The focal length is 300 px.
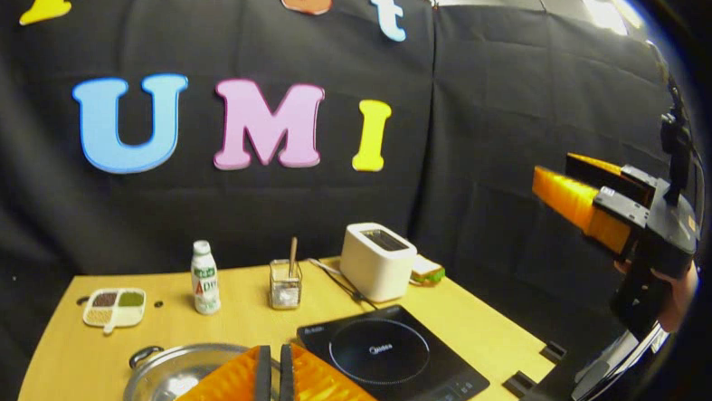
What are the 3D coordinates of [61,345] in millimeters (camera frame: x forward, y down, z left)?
(293, 361, 589)

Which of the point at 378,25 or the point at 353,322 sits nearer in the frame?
the point at 353,322

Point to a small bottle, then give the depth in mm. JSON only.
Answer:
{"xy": [205, 278], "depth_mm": 559}

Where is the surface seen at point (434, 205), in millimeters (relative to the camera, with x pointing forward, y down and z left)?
(1361, 26, -382)

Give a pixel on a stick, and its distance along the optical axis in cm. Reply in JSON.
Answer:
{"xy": [293, 254], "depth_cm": 71.5}

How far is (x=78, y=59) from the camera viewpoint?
41.6 cm

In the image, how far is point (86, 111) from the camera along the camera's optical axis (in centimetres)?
48.4

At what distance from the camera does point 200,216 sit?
0.783 metres

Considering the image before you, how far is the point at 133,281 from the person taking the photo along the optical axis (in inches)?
24.80

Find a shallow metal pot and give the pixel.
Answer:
(166,376)

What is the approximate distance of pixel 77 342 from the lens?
0.326 meters

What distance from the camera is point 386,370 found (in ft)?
1.415

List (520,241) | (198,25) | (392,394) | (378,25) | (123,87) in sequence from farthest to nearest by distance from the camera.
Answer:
(520,241)
(378,25)
(198,25)
(123,87)
(392,394)

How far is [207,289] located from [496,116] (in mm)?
1352

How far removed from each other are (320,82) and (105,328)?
3.343 ft

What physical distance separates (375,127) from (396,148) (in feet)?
0.507

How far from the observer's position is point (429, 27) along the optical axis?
116.3 centimetres

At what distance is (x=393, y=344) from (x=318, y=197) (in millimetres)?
651

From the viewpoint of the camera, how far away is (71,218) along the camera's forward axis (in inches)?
20.34

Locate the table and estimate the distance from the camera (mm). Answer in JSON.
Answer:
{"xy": [72, 389], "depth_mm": 211}

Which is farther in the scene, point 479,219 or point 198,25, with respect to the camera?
point 479,219

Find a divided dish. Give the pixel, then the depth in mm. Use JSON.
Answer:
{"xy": [113, 308], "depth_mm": 467}

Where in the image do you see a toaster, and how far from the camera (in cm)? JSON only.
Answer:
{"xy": [377, 261], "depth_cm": 71.9}
